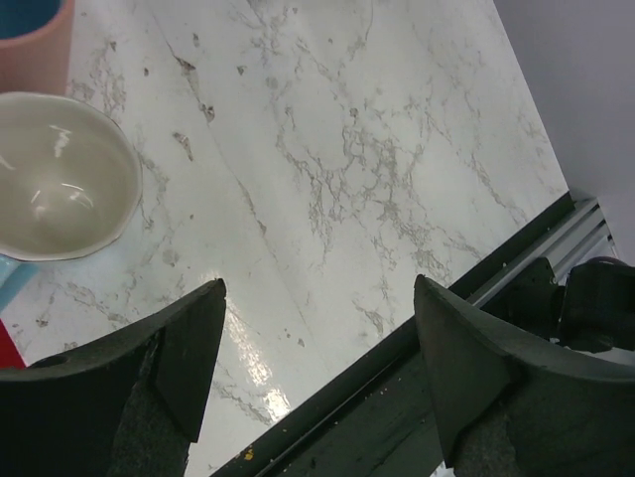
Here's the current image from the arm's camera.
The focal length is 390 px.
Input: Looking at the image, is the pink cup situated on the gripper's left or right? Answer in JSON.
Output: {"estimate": "left"}
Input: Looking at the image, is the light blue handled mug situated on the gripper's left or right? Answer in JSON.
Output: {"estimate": "left"}
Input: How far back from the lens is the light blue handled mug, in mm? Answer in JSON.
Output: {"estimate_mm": 260}
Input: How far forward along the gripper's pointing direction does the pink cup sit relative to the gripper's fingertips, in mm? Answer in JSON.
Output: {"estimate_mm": 109}
